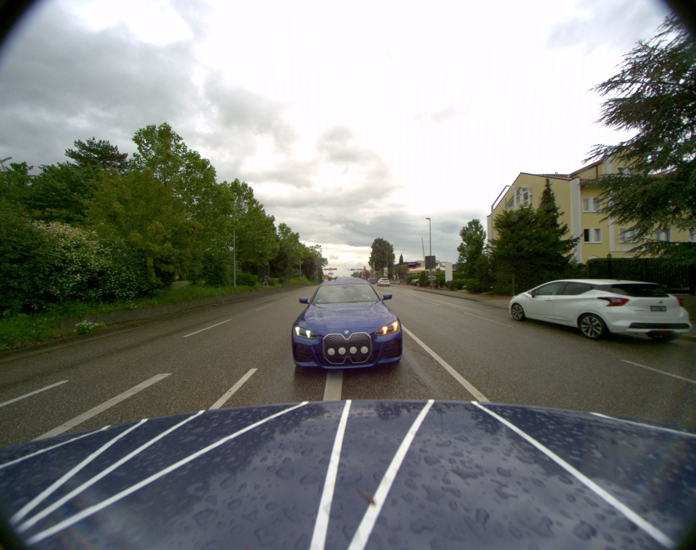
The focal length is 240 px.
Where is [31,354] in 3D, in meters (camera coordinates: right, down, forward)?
(-8.25, 1.99, 6.34)

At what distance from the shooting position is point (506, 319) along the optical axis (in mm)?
9313

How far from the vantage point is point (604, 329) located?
17.8ft

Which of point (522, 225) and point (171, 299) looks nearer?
point (171, 299)

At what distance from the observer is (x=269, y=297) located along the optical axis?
23.5 m

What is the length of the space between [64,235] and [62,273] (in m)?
1.68

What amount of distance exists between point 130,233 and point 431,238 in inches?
1105

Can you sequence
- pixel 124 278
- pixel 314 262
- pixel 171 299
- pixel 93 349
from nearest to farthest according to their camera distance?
pixel 93 349, pixel 124 278, pixel 171 299, pixel 314 262

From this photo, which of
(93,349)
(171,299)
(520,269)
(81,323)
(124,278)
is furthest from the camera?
(520,269)

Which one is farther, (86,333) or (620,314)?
(86,333)

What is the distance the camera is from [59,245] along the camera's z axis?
801 centimetres

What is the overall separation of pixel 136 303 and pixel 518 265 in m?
20.6

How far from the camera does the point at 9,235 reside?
6679 millimetres

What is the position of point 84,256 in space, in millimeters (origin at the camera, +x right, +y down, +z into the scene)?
(-9237, -723, 8524)

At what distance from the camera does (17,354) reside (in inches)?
242

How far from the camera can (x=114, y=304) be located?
991 centimetres

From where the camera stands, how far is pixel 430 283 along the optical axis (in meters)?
31.3

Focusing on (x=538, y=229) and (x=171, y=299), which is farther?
(x=538, y=229)

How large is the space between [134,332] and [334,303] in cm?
818

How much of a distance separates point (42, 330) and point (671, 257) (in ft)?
67.8

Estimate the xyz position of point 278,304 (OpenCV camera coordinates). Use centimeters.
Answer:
(-473, 180, 1636)

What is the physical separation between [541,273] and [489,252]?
3.20 metres

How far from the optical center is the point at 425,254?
35.1 m
